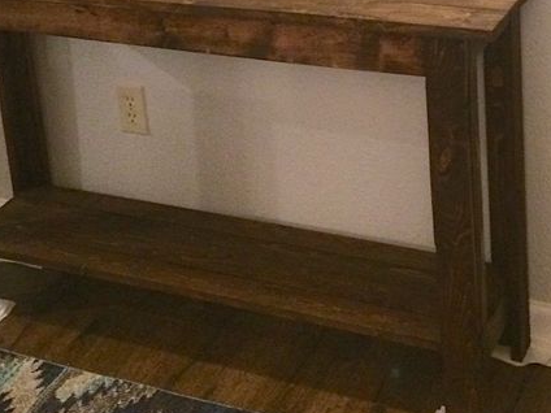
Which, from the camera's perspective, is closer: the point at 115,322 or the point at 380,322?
the point at 380,322

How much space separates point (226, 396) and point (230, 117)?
56cm

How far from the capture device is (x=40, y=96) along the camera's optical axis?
257cm

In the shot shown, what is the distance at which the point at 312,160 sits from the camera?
2.32 meters

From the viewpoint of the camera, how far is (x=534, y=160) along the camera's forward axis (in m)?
2.13

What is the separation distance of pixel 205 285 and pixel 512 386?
0.59 meters

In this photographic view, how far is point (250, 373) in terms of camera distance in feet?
7.41

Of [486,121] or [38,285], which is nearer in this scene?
[486,121]

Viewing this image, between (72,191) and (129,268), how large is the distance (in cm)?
39

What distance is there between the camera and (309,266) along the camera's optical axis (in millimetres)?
2222

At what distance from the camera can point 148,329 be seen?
2410 millimetres

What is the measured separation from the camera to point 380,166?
2253 mm

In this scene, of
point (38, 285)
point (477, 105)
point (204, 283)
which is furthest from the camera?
point (38, 285)

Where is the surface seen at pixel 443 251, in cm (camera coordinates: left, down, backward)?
(-27, 7, -191)

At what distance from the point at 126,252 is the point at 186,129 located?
30 cm

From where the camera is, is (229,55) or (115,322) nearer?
(229,55)

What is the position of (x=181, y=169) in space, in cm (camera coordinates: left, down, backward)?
(20, -8, -248)

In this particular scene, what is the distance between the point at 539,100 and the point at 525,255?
0.93 feet

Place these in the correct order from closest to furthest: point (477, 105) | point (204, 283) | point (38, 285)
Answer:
point (477, 105), point (204, 283), point (38, 285)

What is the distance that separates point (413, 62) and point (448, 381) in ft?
1.85

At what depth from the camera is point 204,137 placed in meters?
2.42

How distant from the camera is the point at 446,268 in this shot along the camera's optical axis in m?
1.92

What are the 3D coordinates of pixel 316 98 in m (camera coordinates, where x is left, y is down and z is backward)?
(-0.08, -0.21, -2.25)
